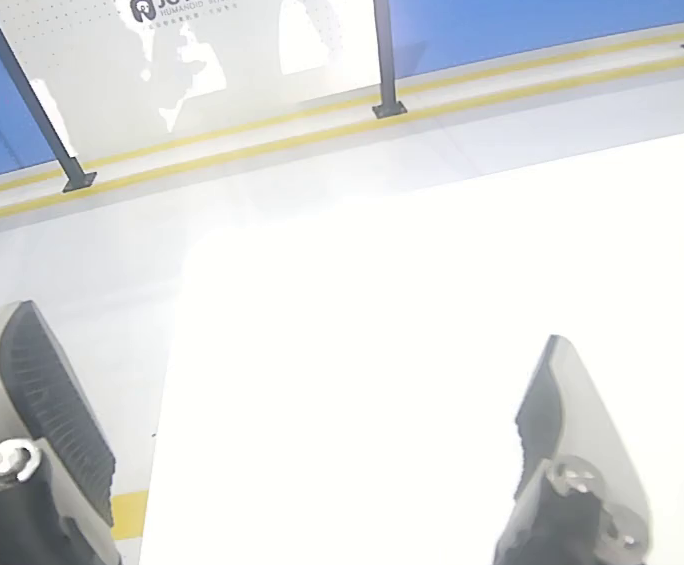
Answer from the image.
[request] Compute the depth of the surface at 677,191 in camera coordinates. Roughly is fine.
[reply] 0.5 m.
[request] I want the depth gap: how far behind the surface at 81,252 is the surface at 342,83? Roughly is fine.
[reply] 0.3 m.
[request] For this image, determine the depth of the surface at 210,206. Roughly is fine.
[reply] 1.9 m.
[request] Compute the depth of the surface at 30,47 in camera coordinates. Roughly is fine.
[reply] 1.8 m.
